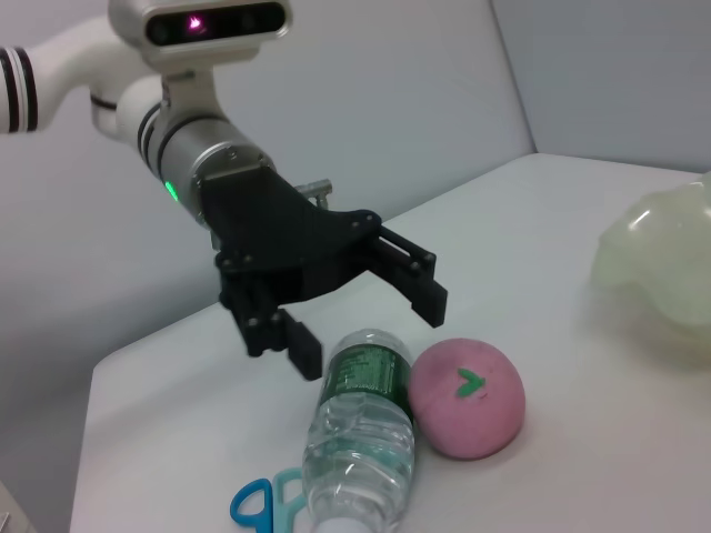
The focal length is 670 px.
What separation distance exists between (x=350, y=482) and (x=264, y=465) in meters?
0.141

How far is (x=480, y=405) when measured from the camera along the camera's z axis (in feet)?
1.173

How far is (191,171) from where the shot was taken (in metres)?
0.362

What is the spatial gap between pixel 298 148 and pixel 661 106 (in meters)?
0.401

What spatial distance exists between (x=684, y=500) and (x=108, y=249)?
641 mm

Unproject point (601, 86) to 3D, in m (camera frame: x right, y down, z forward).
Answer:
(0.245, -0.188, 0.698)

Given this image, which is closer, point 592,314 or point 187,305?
point 592,314

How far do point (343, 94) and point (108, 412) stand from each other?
0.441m

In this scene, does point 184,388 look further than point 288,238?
Yes

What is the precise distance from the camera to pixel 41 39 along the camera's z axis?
0.691 m

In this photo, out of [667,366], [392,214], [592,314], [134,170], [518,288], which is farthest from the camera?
[392,214]

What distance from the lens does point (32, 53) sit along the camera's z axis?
17.68 inches

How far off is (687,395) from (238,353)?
401 mm

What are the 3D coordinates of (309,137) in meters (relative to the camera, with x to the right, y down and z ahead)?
(-0.065, -0.159, 0.815)

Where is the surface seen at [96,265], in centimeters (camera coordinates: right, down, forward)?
(-30.0, -0.3, 76.2)

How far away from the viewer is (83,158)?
2.392 feet

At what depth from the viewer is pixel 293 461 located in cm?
44.4

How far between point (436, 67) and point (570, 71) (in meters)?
0.164

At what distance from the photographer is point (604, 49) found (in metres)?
0.667

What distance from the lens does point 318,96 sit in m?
0.803

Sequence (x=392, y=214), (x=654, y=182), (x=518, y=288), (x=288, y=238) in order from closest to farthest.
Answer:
(x=288, y=238) < (x=518, y=288) < (x=654, y=182) < (x=392, y=214)

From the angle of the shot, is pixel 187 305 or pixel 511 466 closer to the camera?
pixel 511 466

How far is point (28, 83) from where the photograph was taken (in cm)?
44.0
